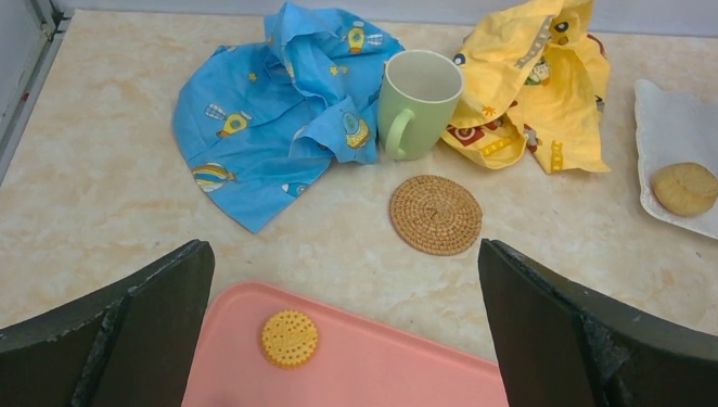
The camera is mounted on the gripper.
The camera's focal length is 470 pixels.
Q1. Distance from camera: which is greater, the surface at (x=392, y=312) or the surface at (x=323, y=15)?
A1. Between the surface at (x=392, y=312) and the surface at (x=323, y=15), the greater distance from the camera belongs to the surface at (x=323, y=15).

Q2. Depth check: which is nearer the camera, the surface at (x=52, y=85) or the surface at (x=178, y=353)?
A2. Of the surface at (x=52, y=85) and the surface at (x=178, y=353), the camera is closer to the surface at (x=178, y=353).

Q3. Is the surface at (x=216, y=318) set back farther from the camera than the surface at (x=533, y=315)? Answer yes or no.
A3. Yes

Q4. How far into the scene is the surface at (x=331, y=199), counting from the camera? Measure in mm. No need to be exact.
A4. From where the picture was taken, the surface at (x=331, y=199) is about 495mm away.

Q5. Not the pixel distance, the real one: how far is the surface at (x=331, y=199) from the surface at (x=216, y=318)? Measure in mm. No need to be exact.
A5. The direct distance between the surface at (x=331, y=199) and the surface at (x=216, y=318) works out to 168mm.

